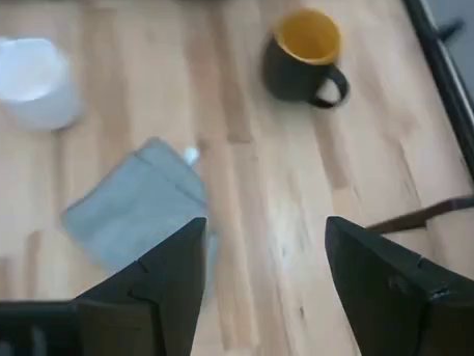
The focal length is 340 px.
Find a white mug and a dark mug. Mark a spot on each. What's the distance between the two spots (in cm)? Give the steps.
White mug: at (27, 80), depth: about 38.2 cm
Dark mug: at (301, 55), depth: about 45.1 cm
Offset in the image plane: about 32.9 cm
Depth offset = 45.1 - 38.2 = 6.9 cm
Straight-line distance = sqrt(offset in the image plane^2 + depth offset^2) = sqrt(32.9^2 + 6.9^2) = 33.6 cm
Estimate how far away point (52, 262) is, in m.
0.40
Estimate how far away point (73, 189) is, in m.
0.43
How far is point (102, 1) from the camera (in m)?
0.54
